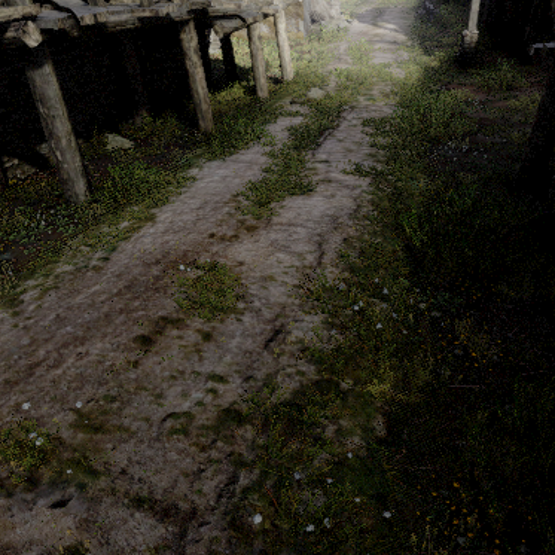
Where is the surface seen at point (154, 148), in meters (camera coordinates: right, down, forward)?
(-2.83, -3.00, 11.32)

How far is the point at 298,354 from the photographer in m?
4.41

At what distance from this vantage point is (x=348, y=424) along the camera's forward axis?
3.82 meters

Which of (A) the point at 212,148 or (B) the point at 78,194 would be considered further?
(A) the point at 212,148

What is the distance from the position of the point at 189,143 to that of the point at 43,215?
14.3 feet

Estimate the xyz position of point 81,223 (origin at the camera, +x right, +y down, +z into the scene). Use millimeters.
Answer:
(-3001, -821, 7587)

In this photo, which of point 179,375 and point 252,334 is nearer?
point 179,375

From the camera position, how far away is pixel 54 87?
25.2 ft

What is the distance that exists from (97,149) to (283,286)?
7.81 meters

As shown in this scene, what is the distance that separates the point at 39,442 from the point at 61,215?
500 cm

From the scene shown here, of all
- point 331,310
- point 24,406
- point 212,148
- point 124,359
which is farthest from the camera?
point 212,148

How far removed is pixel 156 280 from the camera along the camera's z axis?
5.83 meters

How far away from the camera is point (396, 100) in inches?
550

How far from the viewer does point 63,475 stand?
3549 millimetres

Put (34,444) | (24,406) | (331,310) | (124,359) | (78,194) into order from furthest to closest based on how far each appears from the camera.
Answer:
1. (78,194)
2. (331,310)
3. (124,359)
4. (24,406)
5. (34,444)

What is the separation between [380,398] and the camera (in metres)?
3.99

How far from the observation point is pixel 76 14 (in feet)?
25.1

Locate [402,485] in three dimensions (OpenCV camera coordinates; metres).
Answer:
(0.91, 1.51, 3.38)

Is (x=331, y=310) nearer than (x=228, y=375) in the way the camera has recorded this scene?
No

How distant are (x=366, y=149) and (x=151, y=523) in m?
8.47

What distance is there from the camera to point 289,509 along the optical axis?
319 centimetres

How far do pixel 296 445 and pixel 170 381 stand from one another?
1338mm

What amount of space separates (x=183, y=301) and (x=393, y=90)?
11888mm
